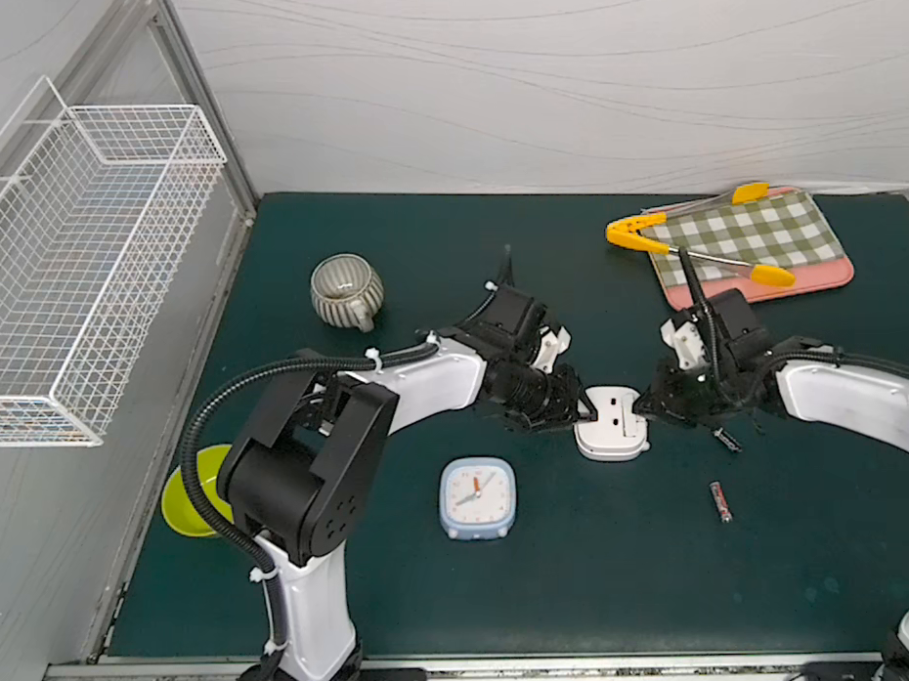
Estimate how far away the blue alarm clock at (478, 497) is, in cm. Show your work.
True size ≈ 9.6 cm
Edge pixels: (439, 497), (518, 497)
Apparent size = 518 - 439 = 79 px
Focal length ≈ 710 px
Distance from the camera = focal length × true size / apparent size = 710 × 9.6 / 79 = 86.3 cm
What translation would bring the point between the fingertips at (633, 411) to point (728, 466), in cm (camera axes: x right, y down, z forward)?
12.5, 7.4, 0.8
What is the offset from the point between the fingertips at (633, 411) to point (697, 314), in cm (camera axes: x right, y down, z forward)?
5.5, -13.8, -14.5
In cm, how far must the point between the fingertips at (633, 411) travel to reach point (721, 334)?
21.5
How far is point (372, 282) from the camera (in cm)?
103.3
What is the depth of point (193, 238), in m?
0.747
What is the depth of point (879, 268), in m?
1.150
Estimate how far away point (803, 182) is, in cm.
126.3
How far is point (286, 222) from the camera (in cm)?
121.3
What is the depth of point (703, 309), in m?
0.781
